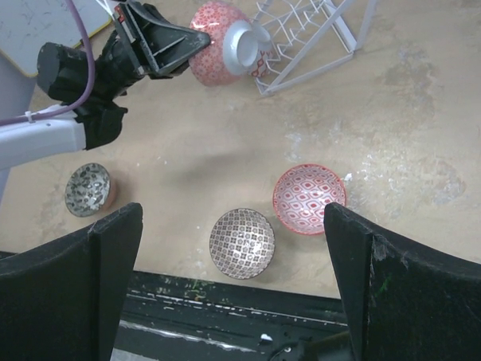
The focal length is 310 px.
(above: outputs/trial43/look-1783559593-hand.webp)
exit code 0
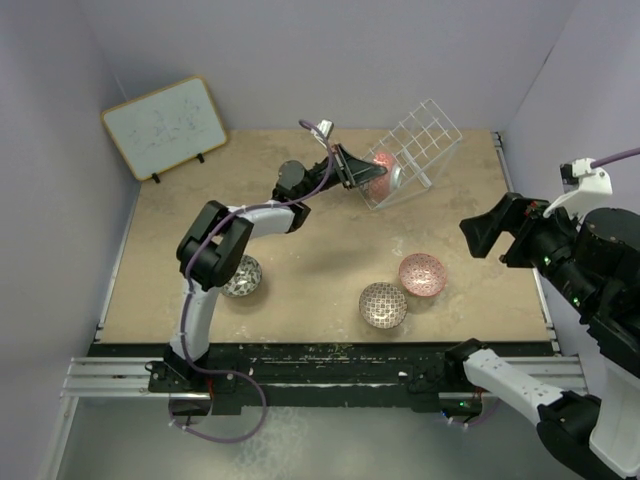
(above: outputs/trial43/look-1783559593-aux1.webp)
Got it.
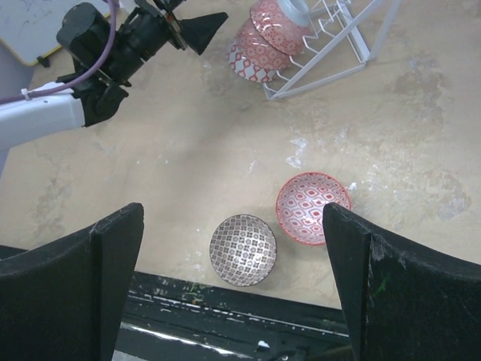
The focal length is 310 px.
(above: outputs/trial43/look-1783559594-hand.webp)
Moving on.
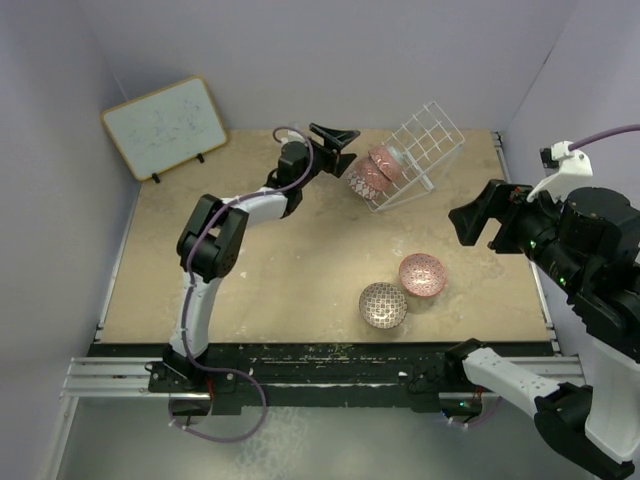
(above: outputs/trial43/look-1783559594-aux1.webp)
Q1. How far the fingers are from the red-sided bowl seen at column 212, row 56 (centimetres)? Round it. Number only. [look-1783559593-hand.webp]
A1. 31

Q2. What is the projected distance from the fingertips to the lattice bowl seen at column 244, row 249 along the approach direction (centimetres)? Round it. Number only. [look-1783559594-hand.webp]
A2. 15

